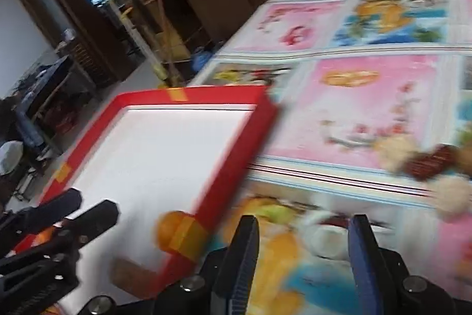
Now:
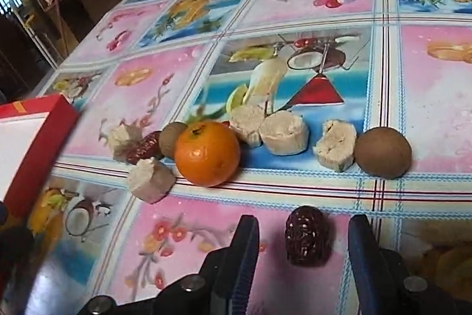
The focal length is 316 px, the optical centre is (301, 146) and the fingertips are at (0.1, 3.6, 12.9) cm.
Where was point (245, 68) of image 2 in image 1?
out of view
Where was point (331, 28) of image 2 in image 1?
out of view
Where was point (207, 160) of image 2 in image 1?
out of view
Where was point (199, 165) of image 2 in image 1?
out of view
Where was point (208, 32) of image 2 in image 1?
[431, 42]
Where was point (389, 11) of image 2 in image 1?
out of view
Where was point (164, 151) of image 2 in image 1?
[463, 168]
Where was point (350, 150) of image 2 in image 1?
out of view
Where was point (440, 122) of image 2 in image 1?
out of view
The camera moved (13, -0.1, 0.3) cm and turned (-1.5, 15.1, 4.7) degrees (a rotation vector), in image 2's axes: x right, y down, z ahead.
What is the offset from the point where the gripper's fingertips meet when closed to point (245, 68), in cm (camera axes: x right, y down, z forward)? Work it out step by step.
In image 1: out of view, so can't triangulate
Estimated depth ≈ 22.7 cm
Right of the camera = (x - centre x) * depth / focal length = (245 - 301) * 22.7 / 316 = -4.0 cm
Down from the camera = (y - centre y) * depth / focal length = (68 - 146) * 22.7 / 316 = -5.6 cm
Offset = (right, down, depth) - fingertips = (-4.0, -5.6, 22.7) - (0.1, 3.6, 12.9) = (-4.1, -9.2, 9.8) cm
Is that point where the fingertips would close? no
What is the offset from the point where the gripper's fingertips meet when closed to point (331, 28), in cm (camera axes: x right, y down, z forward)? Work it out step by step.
In image 1: out of view, so can't triangulate
Estimated depth ≈ 23.2 cm
Right of the camera ≈ 2.4 cm
Down from the camera ≈ -9.1 cm
Offset = (right, down, depth) - fingertips = (2.4, -9.1, 23.2) - (0.1, 3.6, 12.9) = (2.3, -12.7, 10.3) cm
Is that point where the fingertips would close? no
